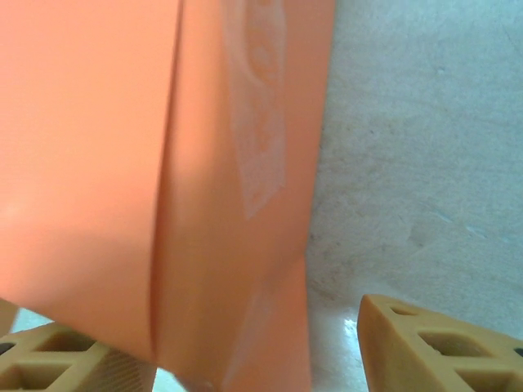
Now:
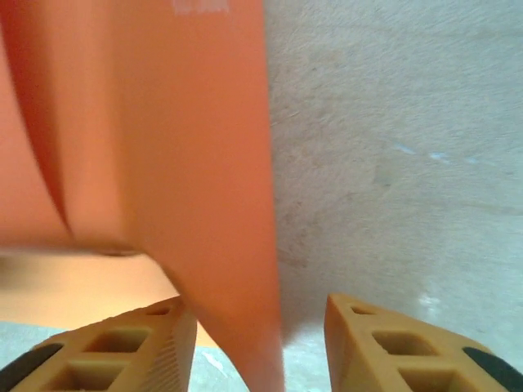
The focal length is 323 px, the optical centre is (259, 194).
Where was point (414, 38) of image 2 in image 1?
[468, 121]
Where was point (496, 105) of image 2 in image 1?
out of view
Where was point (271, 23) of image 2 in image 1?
[341, 86]
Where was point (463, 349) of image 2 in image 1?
on the gripper
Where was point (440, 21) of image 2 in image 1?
[495, 110]
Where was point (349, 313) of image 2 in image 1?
on the gripper
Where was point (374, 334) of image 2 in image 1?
on the gripper
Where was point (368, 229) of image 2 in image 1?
[396, 279]
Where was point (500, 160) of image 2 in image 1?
out of view
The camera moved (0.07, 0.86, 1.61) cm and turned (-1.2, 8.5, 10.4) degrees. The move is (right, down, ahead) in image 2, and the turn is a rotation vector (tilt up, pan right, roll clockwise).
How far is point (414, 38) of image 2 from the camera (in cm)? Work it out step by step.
Match in image 1: (468, 121)
Lens distortion: small
With the camera's turn undone = (468, 121) rotated by (1.2, -8.5, -10.4) degrees = (391, 90)
Disparity in y = 90 - 38 = 52 px
Pixels from centre = 90 - 194 = -104 px
Depth = (focal length * move down - pixels from centre * move ahead) / disparity = (323 * 0.86 - (-104) * 1.61) / 52 = (277.78 - (-167.44)) / 52 = 445.22 / 52 = 8.6 cm
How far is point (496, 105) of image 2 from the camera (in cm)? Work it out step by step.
Match in image 1: out of view, so can't triangulate
Depth ~ 8.3 cm
